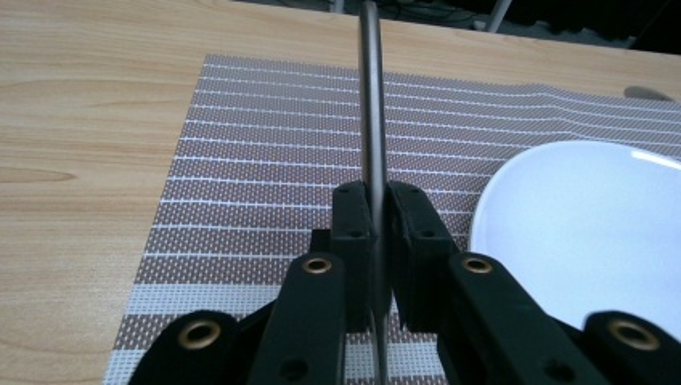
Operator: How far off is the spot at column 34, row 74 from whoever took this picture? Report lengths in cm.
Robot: About 18.4 cm from the camera.
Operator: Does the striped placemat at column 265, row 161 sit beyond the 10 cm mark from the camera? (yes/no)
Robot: yes
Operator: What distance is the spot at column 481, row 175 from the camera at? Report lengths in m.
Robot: About 0.190 m from the camera.
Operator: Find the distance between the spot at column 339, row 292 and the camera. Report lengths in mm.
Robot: Estimated at 64 mm.
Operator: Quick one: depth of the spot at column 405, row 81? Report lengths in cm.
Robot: It's 23.4 cm away.
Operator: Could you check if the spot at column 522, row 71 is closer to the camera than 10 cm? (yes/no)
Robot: no
